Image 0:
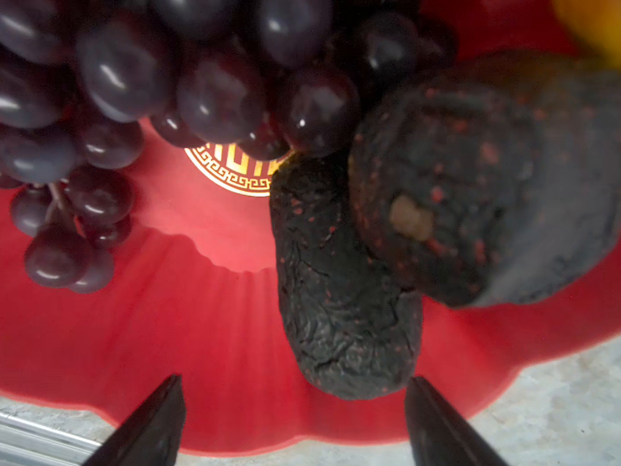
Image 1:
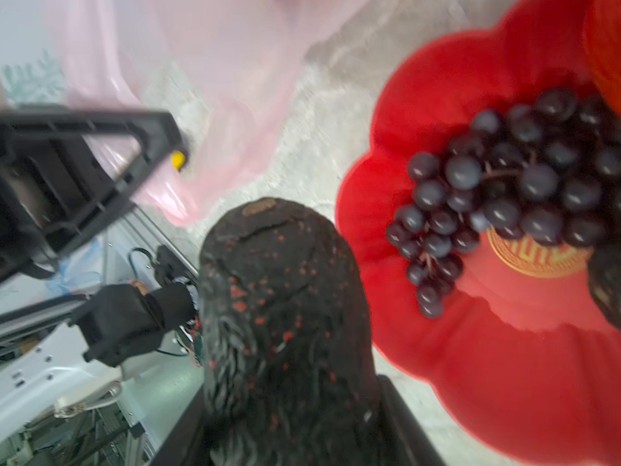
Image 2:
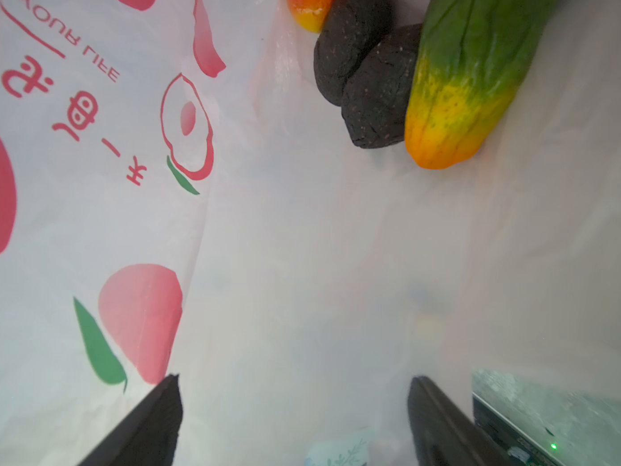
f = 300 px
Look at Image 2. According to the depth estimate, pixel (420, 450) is 91 millimetres from the camera.
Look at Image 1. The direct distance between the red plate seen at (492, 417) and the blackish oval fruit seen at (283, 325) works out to 214 millimetres.
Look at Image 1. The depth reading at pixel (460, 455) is 275 millimetres.
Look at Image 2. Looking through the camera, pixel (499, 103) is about 148 millimetres away.
